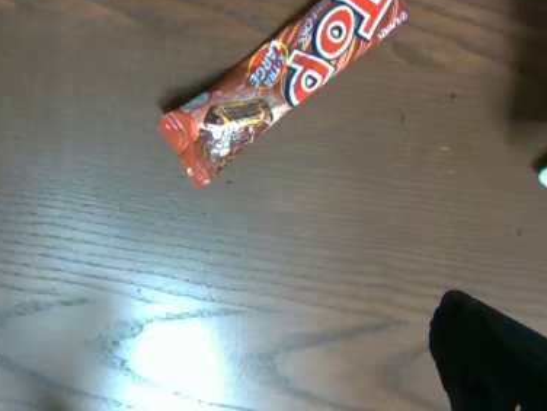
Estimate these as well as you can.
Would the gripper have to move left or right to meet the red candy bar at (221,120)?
right
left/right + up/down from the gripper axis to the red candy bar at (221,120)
right by 1.0 centimeters, then down by 3.6 centimeters
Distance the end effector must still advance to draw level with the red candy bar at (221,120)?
approx. 19.0 centimeters
